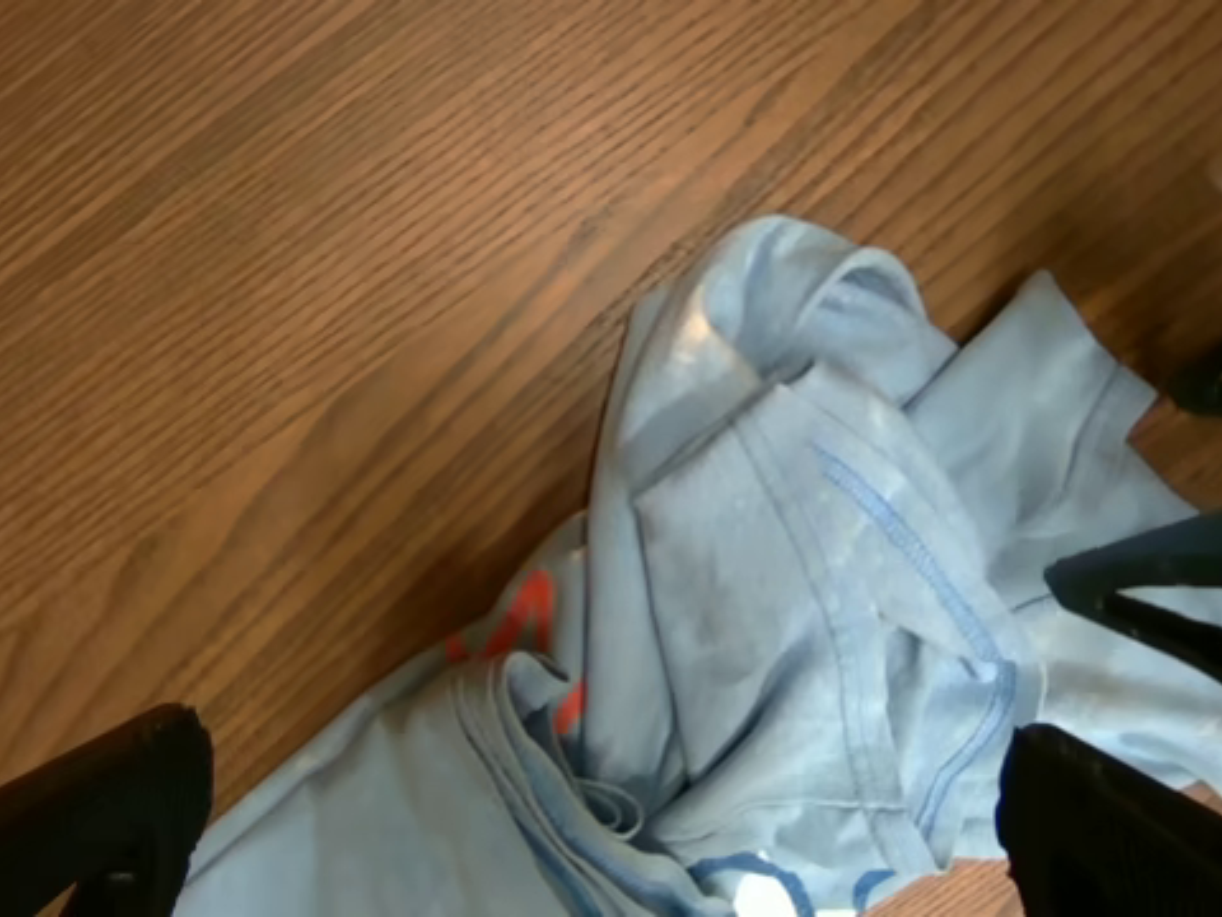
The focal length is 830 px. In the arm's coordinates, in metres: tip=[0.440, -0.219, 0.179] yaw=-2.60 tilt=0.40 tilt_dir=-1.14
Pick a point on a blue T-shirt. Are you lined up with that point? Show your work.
Blue T-shirt: at (813, 561)
Spot straight below the gripper: (584, 536)
Gap right in the picture ≈ 0.066 m
Gap up in the picture ≈ -0.005 m
Picture right, in the arm's axes = (cos(yaw), sin(yaw)) = (cos(-2.60), sin(-2.60)) = (-0.857, -0.516)
Picture up, in the arm's axes = (-sin(yaw), cos(yaw)) = (0.516, -0.857)
Move = gap right * picture right + gap up * picture up = 0.066 * (-0.857, -0.516) + (-0.005) * (0.516, -0.857) = (-0.059, -0.030) m
Target = tip + move = (0.440, -0.219) + (-0.059, -0.030) = (0.381, -0.249) m
Distance to move = sqrt((-0.059)^2 + (-0.030)^2) = 0.066 m
Lined up (within 0.02 m)? 0.066 >= 0.02, so no
